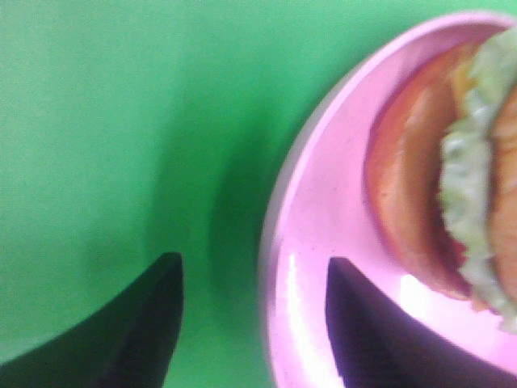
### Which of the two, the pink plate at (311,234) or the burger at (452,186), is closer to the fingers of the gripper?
the pink plate

